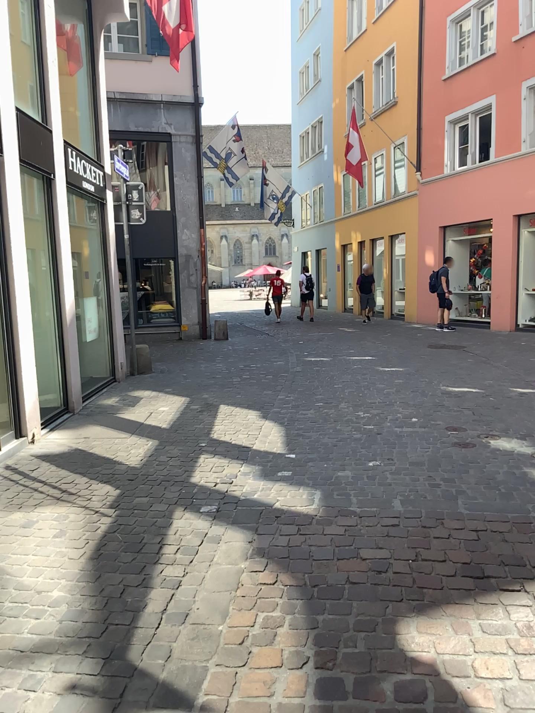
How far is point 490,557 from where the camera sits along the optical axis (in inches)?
107

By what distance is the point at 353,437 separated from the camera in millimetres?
4844

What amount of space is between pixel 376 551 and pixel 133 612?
1140 mm

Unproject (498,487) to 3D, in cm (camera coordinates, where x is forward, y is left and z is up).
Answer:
(362, -140, -81)

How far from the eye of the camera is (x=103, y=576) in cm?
270

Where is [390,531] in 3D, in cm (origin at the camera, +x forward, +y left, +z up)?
(304, -62, -91)

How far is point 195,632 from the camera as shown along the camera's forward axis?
7.46ft

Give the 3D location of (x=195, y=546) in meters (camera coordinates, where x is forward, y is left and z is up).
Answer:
(3.00, 0.37, -0.96)

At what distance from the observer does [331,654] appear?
6.84ft

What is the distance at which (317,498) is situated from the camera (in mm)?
3564

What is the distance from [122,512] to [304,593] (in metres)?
1.39

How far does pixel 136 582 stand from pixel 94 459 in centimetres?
197

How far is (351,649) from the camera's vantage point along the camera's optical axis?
2.10 metres

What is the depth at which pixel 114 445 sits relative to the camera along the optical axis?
4.84m

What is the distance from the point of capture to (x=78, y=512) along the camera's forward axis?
3.44 metres

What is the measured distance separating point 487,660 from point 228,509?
1752 millimetres
